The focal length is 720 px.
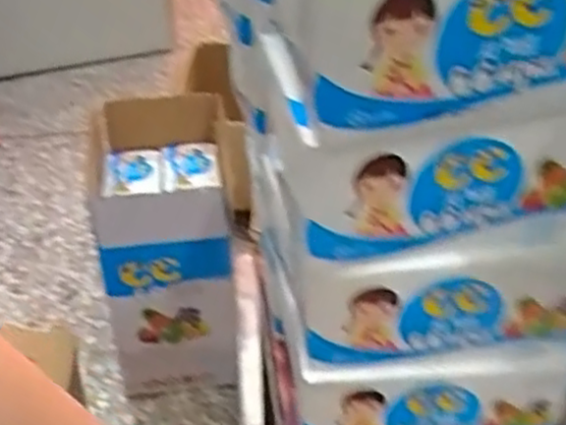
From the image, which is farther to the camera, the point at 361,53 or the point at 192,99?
the point at 192,99

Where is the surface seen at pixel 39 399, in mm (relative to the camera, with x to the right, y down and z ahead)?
(-114, 88, 336)

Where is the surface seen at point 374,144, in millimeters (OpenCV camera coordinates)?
(36, -27, 282)

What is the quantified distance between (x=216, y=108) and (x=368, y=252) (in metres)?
1.014

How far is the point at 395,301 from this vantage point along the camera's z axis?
0.335 meters

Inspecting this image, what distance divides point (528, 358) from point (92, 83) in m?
1.946

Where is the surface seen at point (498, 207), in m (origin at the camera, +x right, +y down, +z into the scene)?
(0.094, -0.002, 0.316)

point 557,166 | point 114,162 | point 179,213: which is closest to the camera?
point 557,166

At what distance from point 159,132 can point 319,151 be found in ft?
3.590

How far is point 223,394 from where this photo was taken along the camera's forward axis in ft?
4.367

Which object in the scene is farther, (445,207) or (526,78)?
(445,207)

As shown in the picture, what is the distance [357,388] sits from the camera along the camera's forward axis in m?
0.371

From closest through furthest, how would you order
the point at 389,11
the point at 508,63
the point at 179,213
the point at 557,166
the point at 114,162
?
the point at 389,11
the point at 508,63
the point at 557,166
the point at 179,213
the point at 114,162

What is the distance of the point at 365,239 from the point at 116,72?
204.7 centimetres

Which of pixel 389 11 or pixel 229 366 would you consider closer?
pixel 389 11

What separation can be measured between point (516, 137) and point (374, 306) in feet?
0.329

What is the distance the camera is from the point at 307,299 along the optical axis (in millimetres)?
339

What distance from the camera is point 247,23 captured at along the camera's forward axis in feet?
1.534

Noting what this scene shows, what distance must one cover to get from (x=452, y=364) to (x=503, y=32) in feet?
0.582

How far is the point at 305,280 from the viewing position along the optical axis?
13.13 inches

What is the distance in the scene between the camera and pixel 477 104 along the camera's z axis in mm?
278

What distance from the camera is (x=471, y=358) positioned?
0.364 metres

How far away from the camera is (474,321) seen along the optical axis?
0.349m
